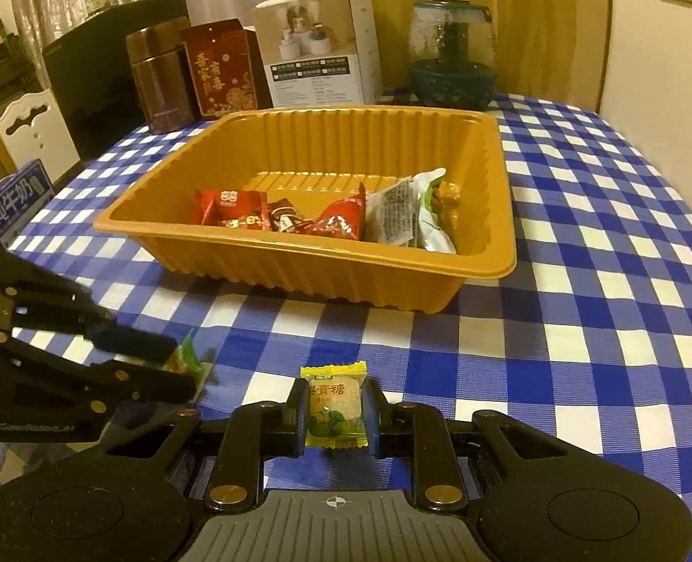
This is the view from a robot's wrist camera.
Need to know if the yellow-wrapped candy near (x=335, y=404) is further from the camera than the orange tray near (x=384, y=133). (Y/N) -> N
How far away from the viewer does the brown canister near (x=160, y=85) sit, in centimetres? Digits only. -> 47.2
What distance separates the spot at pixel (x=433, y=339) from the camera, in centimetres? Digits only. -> 20.0
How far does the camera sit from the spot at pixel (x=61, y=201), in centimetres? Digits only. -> 40.5
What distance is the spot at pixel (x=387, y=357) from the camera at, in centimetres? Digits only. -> 19.5
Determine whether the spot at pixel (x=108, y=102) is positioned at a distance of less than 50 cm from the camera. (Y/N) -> N
